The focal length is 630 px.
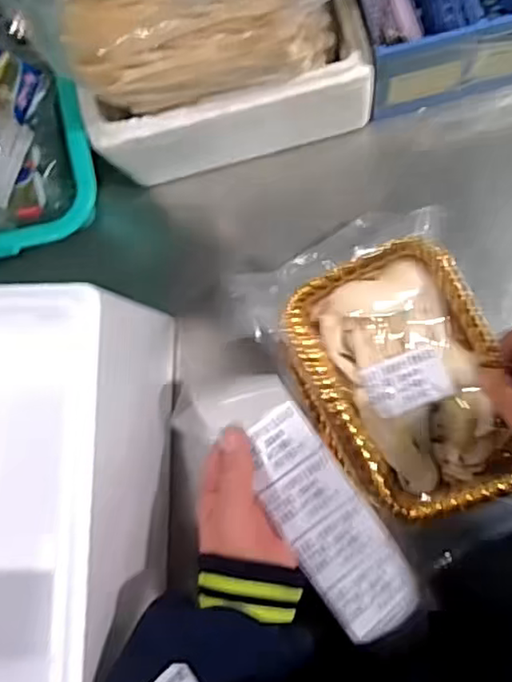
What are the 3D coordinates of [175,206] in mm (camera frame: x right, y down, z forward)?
(-85, -148, 679)

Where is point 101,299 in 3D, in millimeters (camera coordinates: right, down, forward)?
(-95, -28, 403)

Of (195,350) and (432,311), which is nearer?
(432,311)

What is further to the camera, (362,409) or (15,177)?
(15,177)

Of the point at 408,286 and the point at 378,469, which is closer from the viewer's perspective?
the point at 408,286

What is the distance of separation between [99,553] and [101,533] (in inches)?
0.43

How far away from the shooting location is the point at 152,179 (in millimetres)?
562

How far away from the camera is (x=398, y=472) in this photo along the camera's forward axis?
1.519 ft

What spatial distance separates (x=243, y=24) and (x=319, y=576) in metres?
0.379

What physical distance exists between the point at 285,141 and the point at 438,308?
9.12 inches

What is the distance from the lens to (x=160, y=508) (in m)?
0.534

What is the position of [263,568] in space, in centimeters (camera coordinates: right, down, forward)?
(0.7, 14.6, 43.4)

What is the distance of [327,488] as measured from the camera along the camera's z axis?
1.501ft

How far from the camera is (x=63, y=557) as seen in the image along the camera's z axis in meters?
0.387

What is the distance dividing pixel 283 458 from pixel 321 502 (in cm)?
4.1

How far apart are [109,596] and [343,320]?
22.9cm

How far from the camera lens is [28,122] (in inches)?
19.95

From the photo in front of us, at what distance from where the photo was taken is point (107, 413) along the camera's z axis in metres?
0.412

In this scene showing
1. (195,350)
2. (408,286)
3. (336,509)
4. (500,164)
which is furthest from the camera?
(195,350)

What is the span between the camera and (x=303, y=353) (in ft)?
1.481

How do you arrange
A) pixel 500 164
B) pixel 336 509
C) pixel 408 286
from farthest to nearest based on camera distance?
pixel 500 164
pixel 336 509
pixel 408 286

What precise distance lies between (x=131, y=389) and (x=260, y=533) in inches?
5.26

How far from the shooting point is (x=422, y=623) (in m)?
0.490
